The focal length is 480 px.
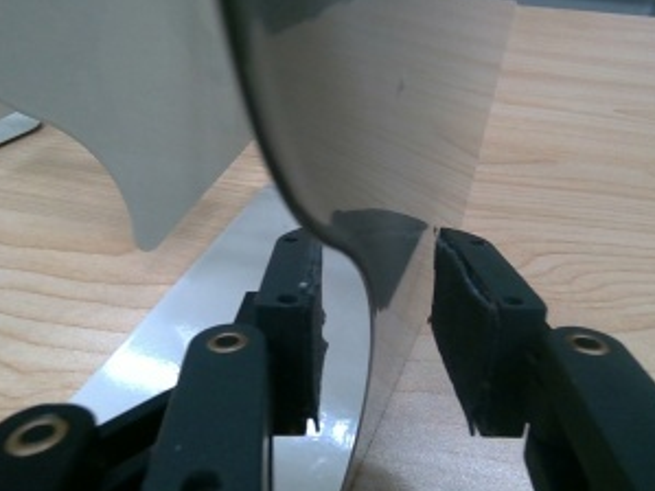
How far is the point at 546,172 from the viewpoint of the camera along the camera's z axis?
22.5 cm

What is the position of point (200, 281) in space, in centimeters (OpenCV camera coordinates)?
(-4.7, 1.3, 17.7)

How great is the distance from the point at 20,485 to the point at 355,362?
4.36 inches

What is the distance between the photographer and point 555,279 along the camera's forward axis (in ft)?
0.58

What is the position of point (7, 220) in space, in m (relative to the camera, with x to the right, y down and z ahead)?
(-0.135, -0.011, 0.203)

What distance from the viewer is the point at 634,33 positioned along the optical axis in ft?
1.15

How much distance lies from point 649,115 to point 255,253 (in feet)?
0.78

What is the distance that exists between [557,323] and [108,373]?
14.9cm

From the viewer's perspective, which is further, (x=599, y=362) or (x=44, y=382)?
(x=44, y=382)

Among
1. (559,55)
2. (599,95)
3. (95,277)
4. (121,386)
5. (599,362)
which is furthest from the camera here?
(559,55)

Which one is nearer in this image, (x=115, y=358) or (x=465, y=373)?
(x=465, y=373)

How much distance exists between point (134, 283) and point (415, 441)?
113 mm

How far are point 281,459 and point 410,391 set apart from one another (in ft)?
0.14

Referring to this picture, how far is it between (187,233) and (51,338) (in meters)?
0.06

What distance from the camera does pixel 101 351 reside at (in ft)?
0.51

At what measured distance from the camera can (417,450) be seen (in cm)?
13.1

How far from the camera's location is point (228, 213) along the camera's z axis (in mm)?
204

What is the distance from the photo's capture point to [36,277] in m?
0.18

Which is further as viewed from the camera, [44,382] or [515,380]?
[44,382]

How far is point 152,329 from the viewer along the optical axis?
0.16 metres

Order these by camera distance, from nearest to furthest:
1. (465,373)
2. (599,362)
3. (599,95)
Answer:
(599,362) < (465,373) < (599,95)

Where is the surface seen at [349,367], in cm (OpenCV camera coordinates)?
(0.7, 3.8, 15.0)

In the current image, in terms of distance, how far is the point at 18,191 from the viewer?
0.712ft
